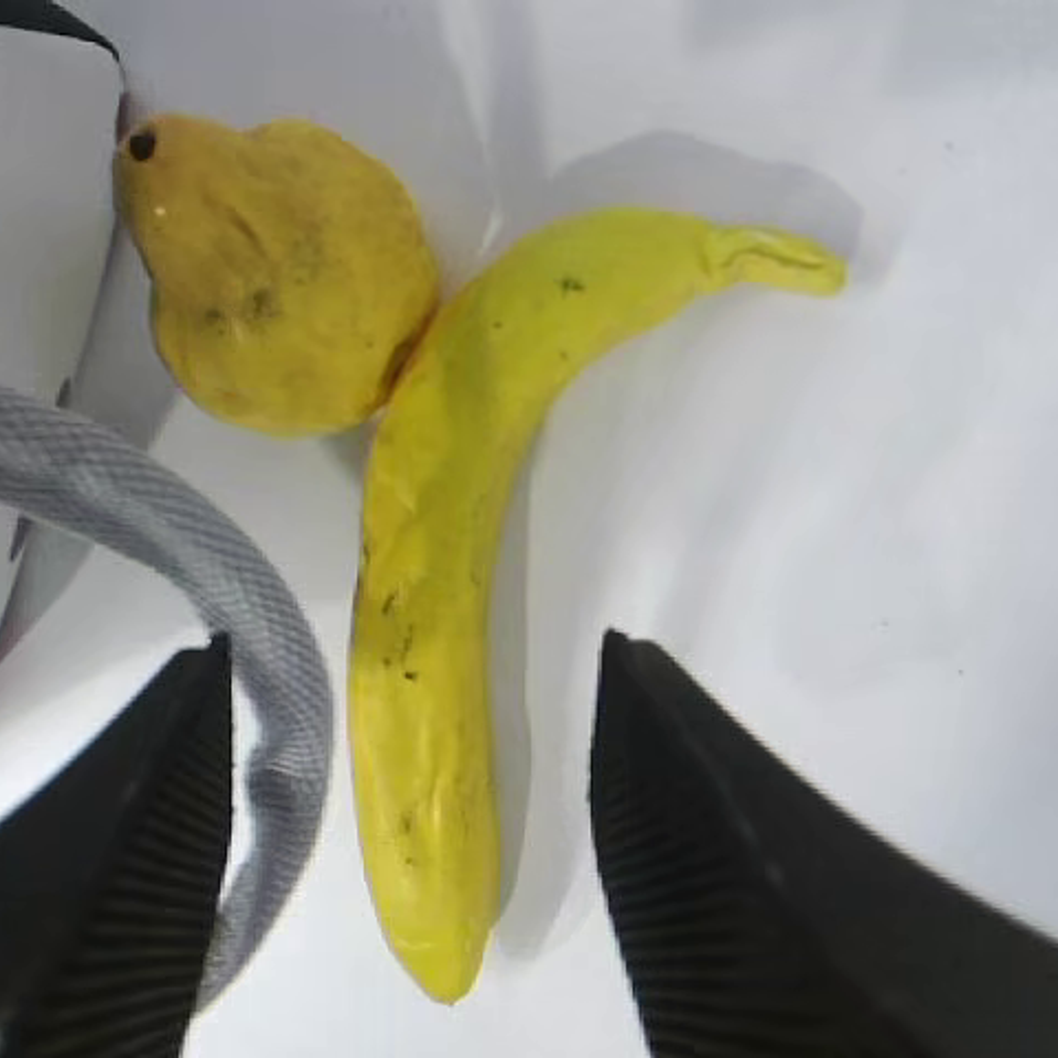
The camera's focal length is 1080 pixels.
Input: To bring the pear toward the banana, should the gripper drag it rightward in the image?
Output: Yes
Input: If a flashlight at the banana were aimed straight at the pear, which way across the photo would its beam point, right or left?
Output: Left
